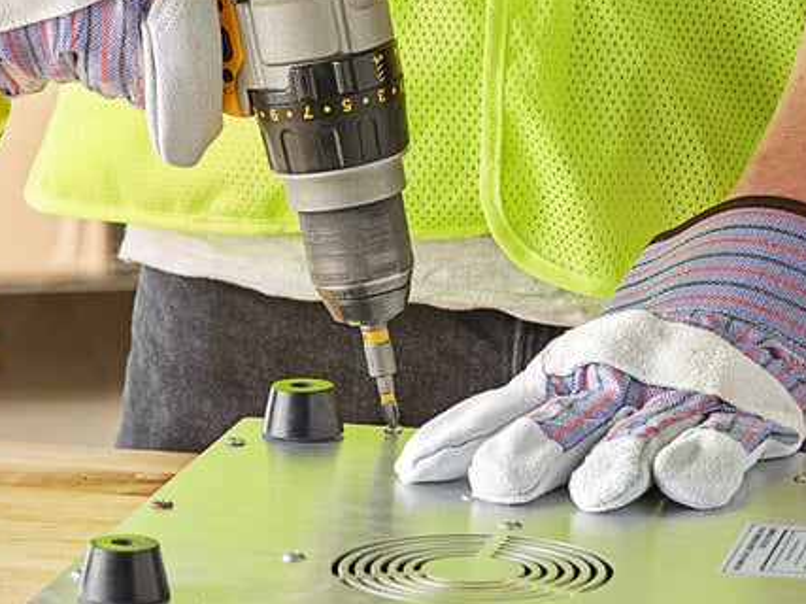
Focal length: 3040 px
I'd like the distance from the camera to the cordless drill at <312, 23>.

The depth is 111.4 cm.

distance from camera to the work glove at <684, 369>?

I'd estimate 107.1 cm.

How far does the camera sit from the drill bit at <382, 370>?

Around 116.7 cm.

